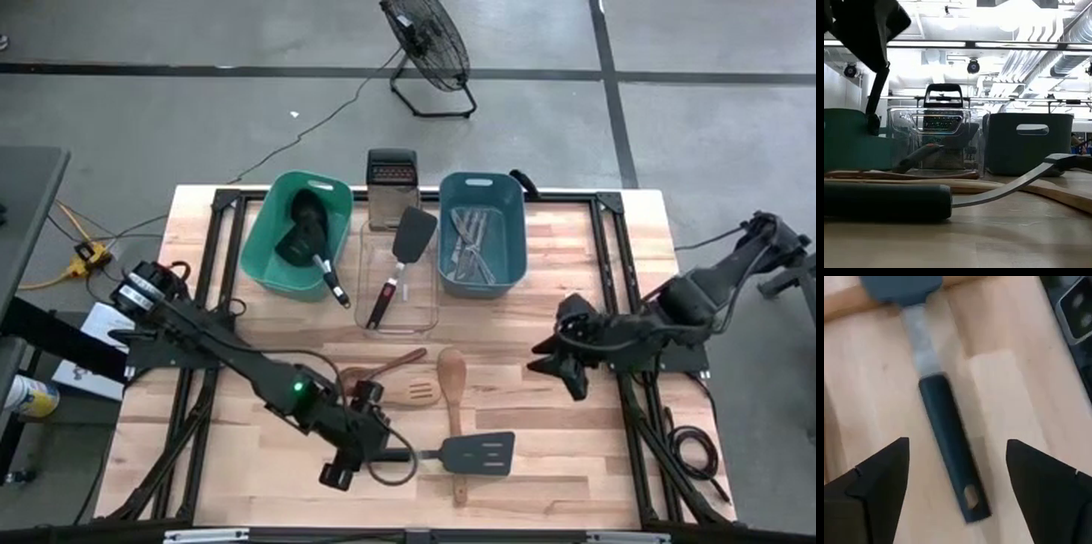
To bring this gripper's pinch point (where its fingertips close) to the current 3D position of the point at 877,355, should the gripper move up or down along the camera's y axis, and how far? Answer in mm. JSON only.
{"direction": "up", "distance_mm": 69}

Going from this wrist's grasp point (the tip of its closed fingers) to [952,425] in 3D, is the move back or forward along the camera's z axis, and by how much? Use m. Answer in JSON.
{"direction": "forward", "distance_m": 0.081}

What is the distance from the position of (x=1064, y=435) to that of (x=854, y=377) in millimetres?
190

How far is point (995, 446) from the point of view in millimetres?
209

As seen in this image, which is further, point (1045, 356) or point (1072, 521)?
point (1045, 356)

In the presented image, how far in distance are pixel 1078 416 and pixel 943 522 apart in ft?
0.488

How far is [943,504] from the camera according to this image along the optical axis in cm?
19.4

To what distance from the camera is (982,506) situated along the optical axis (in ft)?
0.591

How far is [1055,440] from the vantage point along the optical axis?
217 mm

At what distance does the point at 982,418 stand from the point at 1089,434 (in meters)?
0.097

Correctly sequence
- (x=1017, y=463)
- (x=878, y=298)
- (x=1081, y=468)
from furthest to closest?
(x=1081, y=468), (x=878, y=298), (x=1017, y=463)

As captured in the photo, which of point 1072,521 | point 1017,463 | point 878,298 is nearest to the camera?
point 1072,521

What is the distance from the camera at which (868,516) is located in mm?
58

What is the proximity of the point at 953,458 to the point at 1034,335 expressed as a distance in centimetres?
14.0

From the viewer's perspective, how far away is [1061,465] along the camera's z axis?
0.267 ft

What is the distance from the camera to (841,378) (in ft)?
0.664

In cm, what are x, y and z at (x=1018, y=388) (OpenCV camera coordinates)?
(5.4, -1.9, 22.1)

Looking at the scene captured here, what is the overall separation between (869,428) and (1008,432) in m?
0.118

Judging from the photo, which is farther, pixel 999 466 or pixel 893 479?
pixel 999 466

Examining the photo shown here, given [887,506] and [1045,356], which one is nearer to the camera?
[887,506]

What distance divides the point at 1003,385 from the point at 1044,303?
9.5cm

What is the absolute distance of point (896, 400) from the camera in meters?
0.205

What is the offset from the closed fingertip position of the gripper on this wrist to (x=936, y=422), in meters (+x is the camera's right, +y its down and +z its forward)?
(-0.019, -0.010, 0.083)

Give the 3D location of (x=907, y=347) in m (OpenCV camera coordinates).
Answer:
(-0.046, -0.056, 0.215)

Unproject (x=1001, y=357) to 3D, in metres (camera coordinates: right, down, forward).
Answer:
(0.039, -0.048, 0.225)

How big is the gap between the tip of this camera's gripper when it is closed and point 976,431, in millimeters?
100

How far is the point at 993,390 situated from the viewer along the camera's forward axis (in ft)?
0.714
